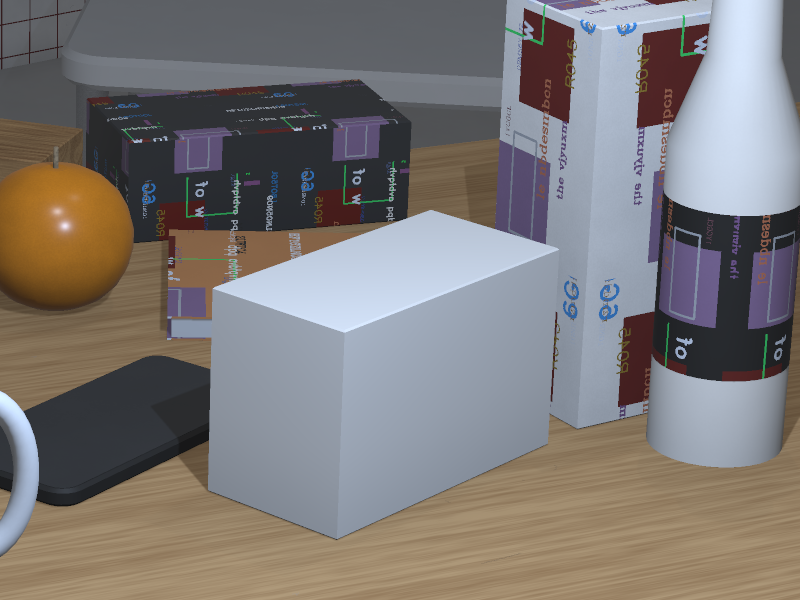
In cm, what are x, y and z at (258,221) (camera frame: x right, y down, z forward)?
(-7.2, -4.0, 176.6)

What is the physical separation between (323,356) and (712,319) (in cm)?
18.6

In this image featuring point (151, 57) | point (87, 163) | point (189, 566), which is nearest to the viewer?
point (189, 566)

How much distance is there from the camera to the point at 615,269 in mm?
1521

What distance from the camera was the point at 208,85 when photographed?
9.716ft

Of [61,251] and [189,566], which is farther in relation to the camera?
[61,251]

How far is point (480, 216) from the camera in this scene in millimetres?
1807

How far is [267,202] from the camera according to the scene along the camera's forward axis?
1764 millimetres

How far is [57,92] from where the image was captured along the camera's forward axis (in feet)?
14.517

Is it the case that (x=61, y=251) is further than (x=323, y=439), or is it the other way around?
(x=61, y=251)

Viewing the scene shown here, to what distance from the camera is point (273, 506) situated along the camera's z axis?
4.706 feet

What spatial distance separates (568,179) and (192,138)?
0.288 meters

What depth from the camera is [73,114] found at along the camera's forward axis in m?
4.340

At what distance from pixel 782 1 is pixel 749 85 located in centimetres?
3.8

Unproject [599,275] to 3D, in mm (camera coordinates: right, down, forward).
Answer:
(87, -11, 1516)

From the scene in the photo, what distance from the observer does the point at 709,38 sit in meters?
1.466
